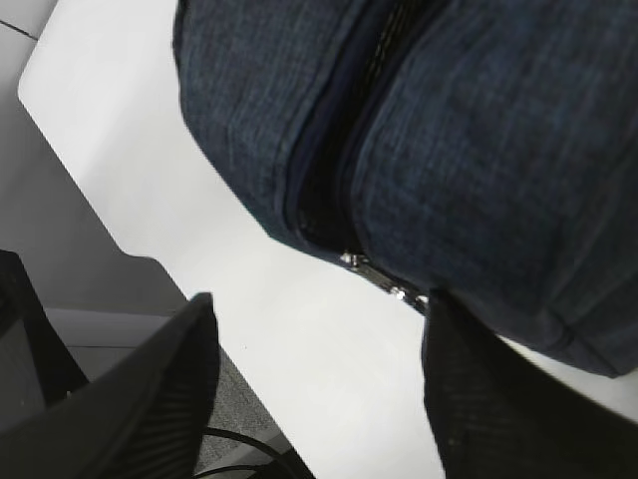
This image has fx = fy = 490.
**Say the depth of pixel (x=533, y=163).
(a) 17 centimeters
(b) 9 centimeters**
b

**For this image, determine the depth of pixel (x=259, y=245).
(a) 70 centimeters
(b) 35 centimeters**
b

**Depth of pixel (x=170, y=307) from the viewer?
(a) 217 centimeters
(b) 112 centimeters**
b

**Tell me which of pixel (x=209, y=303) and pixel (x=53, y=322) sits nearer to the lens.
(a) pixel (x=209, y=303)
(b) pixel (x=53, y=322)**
a

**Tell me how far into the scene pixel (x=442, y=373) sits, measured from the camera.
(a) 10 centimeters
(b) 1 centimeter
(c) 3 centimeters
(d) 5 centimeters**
a

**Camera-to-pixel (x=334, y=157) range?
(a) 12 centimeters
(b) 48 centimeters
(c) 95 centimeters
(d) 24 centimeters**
a

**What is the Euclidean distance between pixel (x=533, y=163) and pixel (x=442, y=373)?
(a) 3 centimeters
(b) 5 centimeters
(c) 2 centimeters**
b

